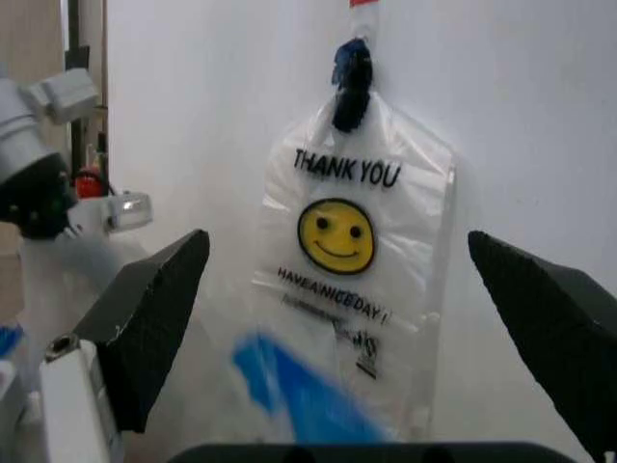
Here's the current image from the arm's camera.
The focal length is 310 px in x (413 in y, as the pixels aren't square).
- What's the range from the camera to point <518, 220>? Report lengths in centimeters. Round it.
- 38 cm
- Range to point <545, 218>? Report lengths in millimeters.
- 365 mm
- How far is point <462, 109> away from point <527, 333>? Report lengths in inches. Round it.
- 15 in
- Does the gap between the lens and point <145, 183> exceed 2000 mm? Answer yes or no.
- no
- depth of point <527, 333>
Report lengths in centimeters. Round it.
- 9 cm
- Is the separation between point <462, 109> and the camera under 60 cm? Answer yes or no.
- yes
